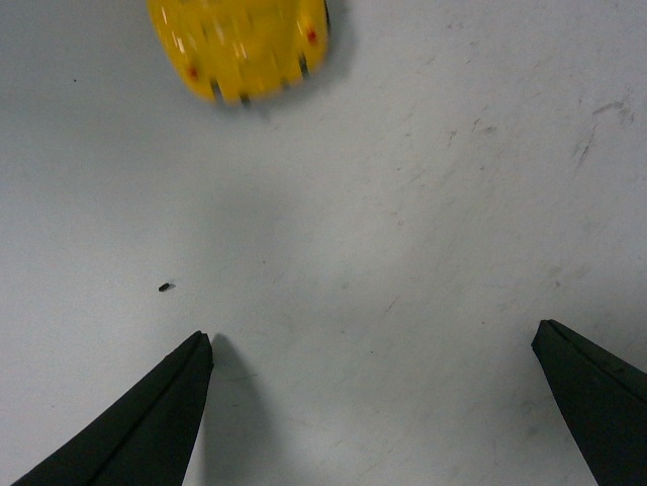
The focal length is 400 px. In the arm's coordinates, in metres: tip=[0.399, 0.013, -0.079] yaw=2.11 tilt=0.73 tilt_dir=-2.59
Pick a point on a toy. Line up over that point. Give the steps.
Toy: at (237, 51)
Going straight down, the gripper lands at: (354, 338)
Error right in the image ≈ -0.031 m
Error up in the image ≈ 0.070 m
Image right, in the arm's axes = (cos(yaw), sin(yaw)) = (cos(2.11), sin(2.11)) = (-0.513, 0.858)
Image up, in the arm's axes = (-sin(yaw), cos(yaw)) = (-0.858, -0.513)
Move = error right × image right + error up × image up = -0.031 × (-0.513, 0.858) + 0.070 × (-0.858, -0.513) = (-0.044, -0.063) m
Goal = tip + move = (0.399, 0.013) + (-0.044, -0.063) = (0.355, -0.050) m
Distance to move = √((-0.044)² + (-0.063)²) = 0.077 m
Already lined up (within 0.02 m)? 0.077 ≥ 0.02, so no
